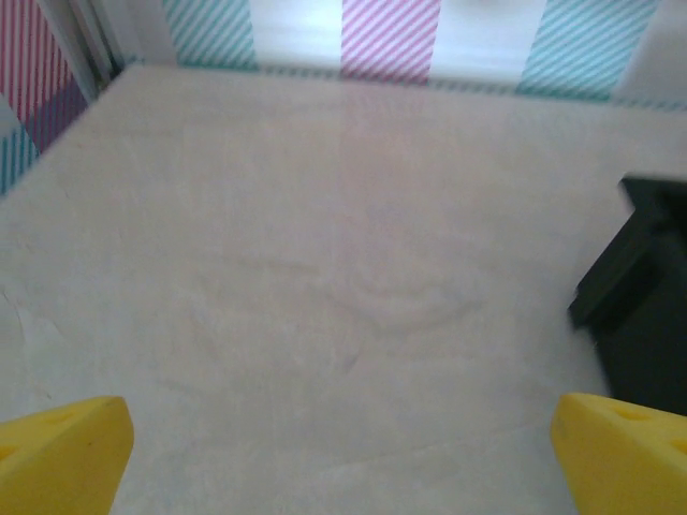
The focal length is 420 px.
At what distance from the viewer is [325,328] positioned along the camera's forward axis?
0.23m

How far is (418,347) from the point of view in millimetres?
224

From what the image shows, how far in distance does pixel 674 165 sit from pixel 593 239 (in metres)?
0.12

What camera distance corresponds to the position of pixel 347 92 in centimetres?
38.9

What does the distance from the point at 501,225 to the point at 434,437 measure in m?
0.15

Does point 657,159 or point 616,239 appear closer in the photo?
point 616,239

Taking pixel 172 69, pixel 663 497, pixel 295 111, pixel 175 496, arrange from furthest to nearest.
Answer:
pixel 172 69, pixel 295 111, pixel 175 496, pixel 663 497

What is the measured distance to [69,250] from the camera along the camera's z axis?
264 mm

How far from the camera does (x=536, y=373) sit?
0.21 m

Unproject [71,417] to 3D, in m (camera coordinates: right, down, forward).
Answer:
(-0.050, 0.030, 0.078)

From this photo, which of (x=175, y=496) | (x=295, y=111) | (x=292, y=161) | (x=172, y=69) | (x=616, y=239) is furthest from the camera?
(x=172, y=69)

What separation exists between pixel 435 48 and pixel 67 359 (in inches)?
15.14

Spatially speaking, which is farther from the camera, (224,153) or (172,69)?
(172,69)

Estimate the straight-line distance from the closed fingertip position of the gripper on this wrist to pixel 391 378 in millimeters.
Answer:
126

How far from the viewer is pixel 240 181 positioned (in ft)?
1.01

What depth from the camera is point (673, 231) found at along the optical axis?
173 millimetres

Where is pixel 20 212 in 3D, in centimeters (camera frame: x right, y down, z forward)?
(-21.6, -3.1, 28.4)

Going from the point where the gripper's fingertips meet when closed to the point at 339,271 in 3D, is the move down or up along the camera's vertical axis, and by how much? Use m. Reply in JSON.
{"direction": "up", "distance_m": 0.027}

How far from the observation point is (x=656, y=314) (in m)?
0.18

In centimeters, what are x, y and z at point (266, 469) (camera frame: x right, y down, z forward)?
(-3.1, 9.3, 18.5)

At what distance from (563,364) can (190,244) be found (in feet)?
0.74

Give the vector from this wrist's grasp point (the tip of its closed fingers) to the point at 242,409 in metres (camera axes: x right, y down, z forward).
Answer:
(-0.047, 0.037, 0.109)

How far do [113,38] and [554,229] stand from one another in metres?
0.46

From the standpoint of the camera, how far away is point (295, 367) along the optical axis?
0.22m

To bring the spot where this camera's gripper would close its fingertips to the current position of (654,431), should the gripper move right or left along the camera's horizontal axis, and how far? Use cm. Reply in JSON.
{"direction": "right", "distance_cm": 5.3}

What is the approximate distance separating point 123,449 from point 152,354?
0.14 m

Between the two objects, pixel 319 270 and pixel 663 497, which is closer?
pixel 663 497
